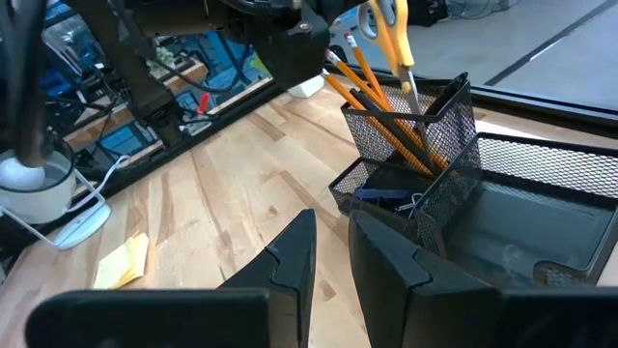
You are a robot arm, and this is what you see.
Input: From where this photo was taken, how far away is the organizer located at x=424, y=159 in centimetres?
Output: 28.7
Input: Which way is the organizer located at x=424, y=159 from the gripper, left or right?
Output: right
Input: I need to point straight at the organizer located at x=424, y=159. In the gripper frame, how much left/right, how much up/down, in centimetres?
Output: right by 9.6, down by 3.6
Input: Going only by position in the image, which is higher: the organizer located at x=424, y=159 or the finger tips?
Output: the organizer located at x=424, y=159
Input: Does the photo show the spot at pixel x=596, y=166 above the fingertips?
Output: yes
